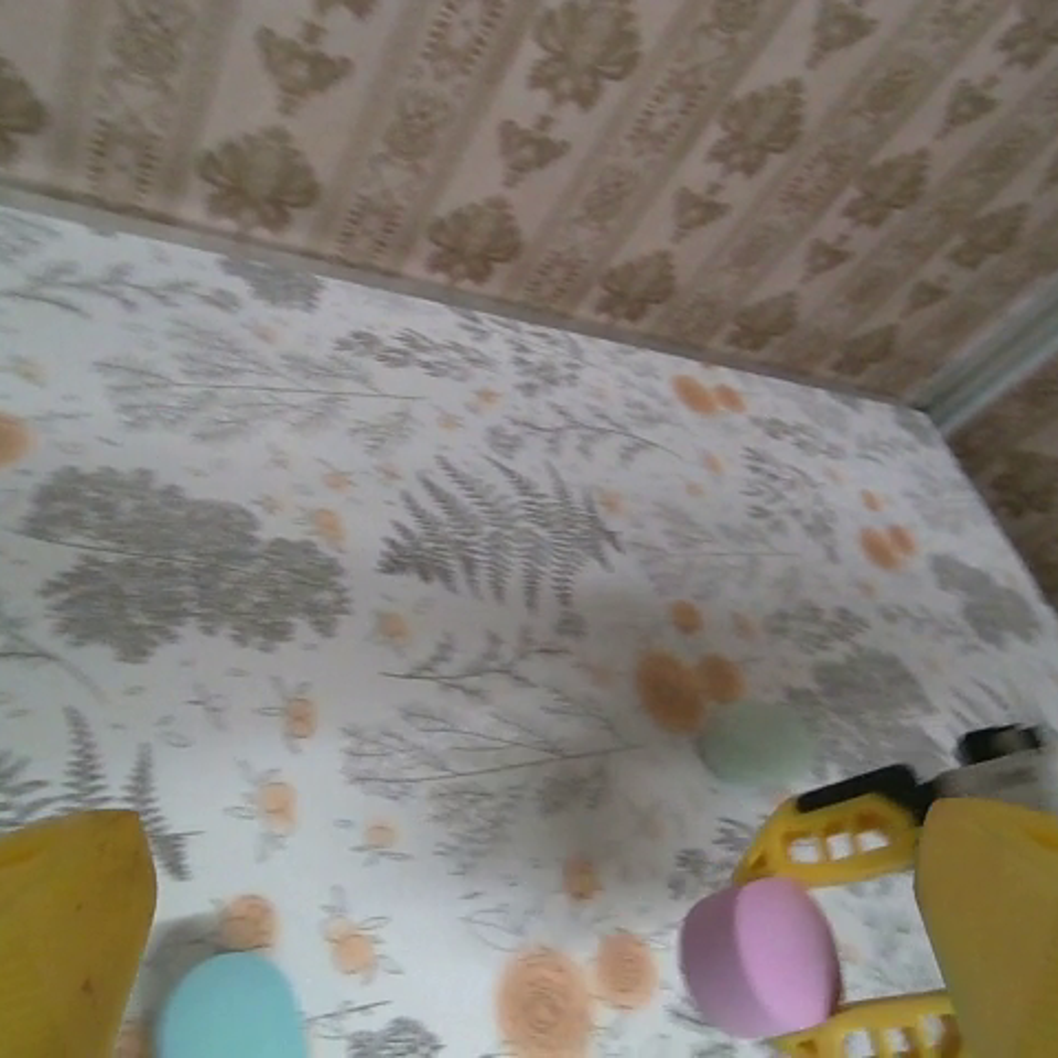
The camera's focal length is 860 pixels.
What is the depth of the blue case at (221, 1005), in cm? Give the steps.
True size ≈ 3.8 cm
Edge pixels: (164, 1005), (298, 1005)
Size in the image = 298 - 164 = 134 px
Distance = focal length × true size / size in the image = 860 × 3.8 / 134 = 24.4 cm
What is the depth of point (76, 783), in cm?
28.4
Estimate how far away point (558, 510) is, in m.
0.486
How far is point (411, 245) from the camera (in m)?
0.551
